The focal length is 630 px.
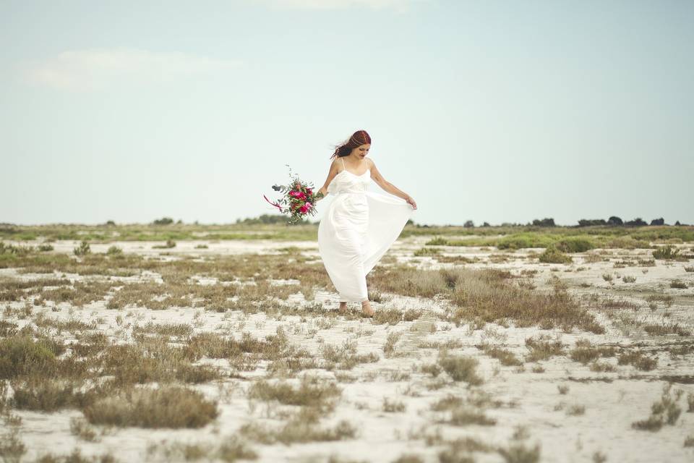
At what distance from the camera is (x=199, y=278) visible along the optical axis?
18531 millimetres

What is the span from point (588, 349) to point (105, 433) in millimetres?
5434

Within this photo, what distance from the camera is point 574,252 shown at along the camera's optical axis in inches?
1108

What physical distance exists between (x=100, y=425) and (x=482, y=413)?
3031 mm

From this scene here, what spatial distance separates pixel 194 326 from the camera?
9.92 metres

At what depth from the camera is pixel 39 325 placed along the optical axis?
970cm

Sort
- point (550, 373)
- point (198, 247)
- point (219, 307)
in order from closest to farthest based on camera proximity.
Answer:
1. point (550, 373)
2. point (219, 307)
3. point (198, 247)

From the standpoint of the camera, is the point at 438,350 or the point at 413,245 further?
the point at 413,245

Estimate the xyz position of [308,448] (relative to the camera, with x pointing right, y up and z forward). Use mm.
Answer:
(-273, -1526, 4430)

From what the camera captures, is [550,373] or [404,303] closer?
[550,373]

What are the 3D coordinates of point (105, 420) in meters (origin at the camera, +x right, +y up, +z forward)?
(-1.91, -1.49, 4.95)

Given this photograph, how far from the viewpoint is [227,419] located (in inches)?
199

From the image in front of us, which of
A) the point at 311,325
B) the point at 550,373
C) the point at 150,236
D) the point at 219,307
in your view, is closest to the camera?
the point at 550,373

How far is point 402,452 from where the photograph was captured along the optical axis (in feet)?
14.1

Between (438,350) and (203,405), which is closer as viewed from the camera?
(203,405)

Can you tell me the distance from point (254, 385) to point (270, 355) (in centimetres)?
161

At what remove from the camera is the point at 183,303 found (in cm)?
1244

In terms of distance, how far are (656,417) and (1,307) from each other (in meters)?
11.4

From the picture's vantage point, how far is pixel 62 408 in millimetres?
5465

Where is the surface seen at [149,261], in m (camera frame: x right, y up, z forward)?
(-7.96, -1.21, 25.30)

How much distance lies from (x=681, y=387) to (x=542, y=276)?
11360 mm

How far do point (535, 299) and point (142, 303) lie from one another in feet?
24.9

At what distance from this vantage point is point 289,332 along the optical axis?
30.3 feet
